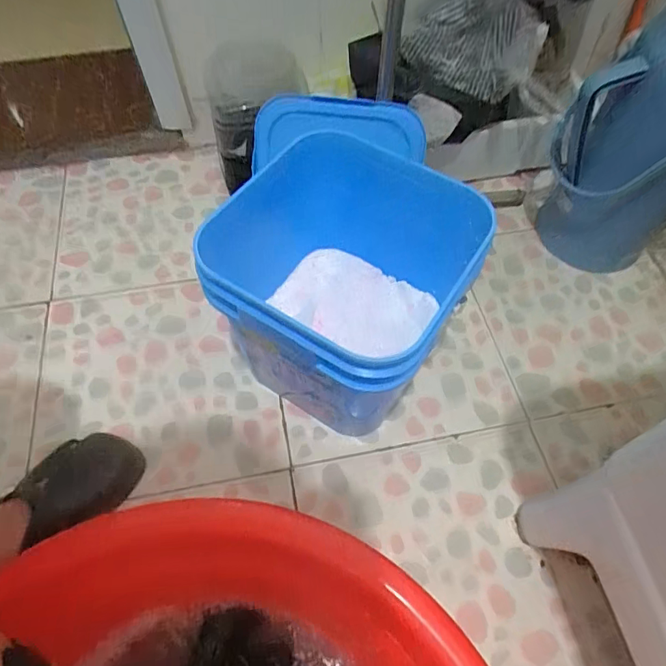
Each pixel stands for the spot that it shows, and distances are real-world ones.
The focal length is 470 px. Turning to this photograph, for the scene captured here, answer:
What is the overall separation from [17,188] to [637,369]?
1.037m

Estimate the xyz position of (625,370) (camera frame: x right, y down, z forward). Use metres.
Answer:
(0.399, 0.051, 0.644)

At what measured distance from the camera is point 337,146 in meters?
0.515

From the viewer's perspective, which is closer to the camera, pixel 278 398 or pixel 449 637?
pixel 449 637

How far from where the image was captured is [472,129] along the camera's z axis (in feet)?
2.351

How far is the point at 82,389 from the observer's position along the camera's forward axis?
2.037 ft

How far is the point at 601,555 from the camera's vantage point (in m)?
0.418

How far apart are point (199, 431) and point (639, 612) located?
0.476 meters

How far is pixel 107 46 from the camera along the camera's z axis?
0.970 metres

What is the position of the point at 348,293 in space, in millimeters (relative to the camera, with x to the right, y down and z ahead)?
(22, -55, 647)

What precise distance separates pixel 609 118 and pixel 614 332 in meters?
0.289

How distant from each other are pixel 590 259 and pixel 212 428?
23.62 inches

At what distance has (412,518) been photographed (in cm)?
53.2

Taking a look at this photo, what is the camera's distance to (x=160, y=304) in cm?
70.3

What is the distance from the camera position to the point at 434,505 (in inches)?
21.23

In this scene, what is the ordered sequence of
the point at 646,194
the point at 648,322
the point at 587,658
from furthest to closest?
the point at 648,322 → the point at 646,194 → the point at 587,658

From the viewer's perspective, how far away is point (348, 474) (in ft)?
1.840

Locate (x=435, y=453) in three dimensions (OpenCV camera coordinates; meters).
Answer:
(0.125, 0.147, 0.575)

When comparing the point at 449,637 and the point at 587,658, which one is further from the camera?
the point at 587,658

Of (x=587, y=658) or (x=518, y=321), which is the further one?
(x=518, y=321)

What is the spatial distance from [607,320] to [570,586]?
373mm

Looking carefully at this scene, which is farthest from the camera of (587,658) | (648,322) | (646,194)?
(648,322)

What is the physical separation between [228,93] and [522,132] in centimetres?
47.1
